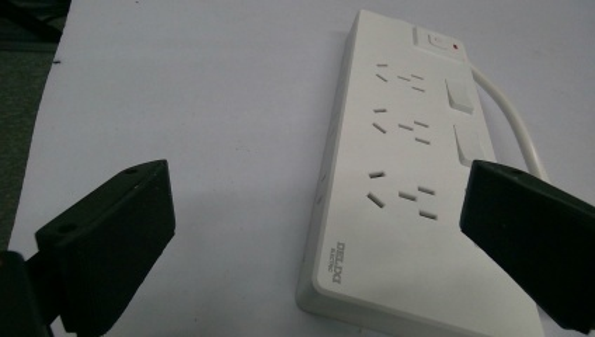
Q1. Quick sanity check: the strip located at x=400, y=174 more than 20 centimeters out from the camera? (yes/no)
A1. No

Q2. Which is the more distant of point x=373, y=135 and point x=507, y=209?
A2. point x=373, y=135

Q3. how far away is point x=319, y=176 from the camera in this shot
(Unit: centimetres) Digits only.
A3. 16.1

